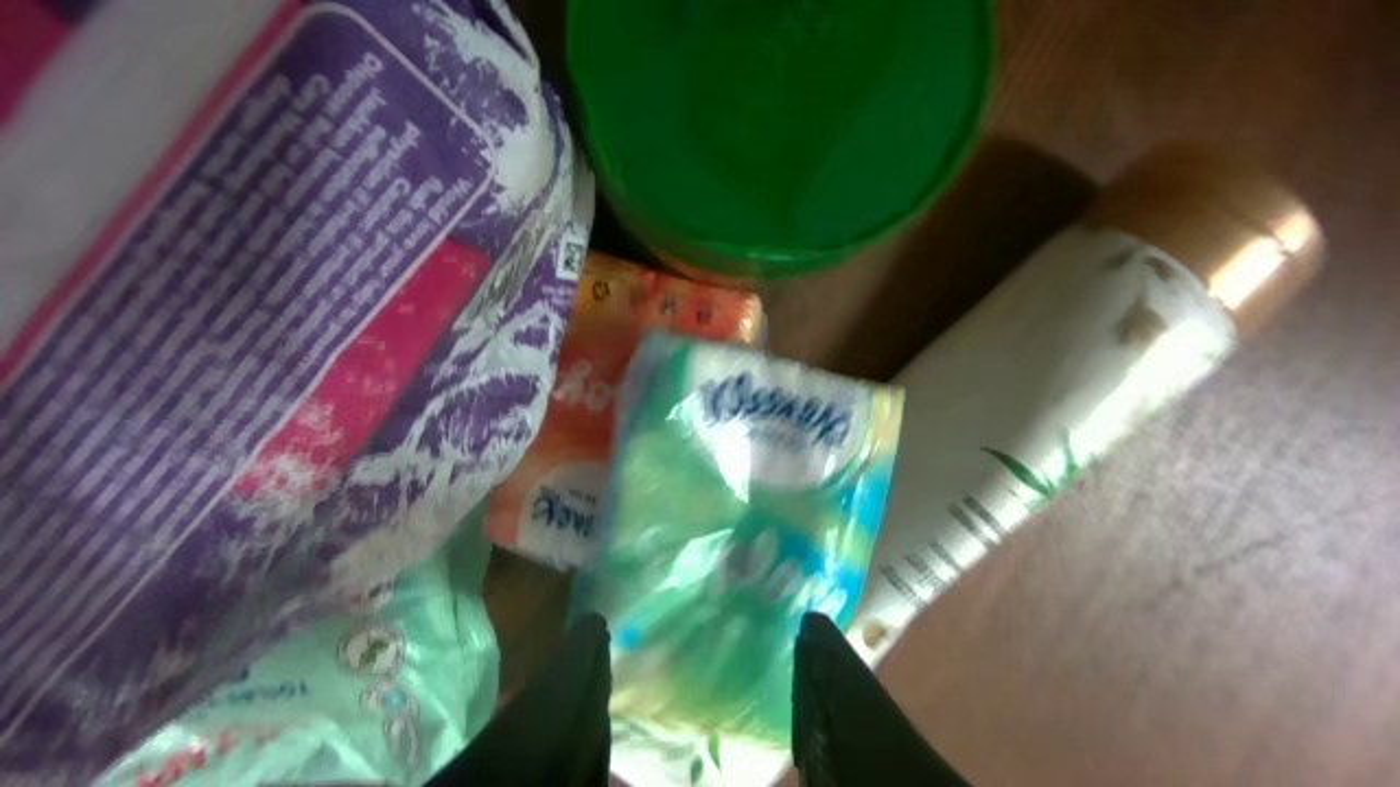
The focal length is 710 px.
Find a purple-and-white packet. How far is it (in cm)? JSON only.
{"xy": [298, 182], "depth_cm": 6.5}
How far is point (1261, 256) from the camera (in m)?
0.154
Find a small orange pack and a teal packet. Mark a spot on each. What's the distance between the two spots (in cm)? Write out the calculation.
Small orange pack: pixel (635, 298), depth: about 16.1 cm
Teal packet: pixel (755, 436), depth: about 12.8 cm
Difference in the image plane: about 3.8 cm
Depth difference = 16.1 - 12.8 = 3.3 cm
Distance = sqrt(difference in the image plane^2 + depth difference^2) = sqrt(3.8^2 + 3.3^2) = 5.0 cm
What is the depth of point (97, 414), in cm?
6.8
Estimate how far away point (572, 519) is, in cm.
16.5
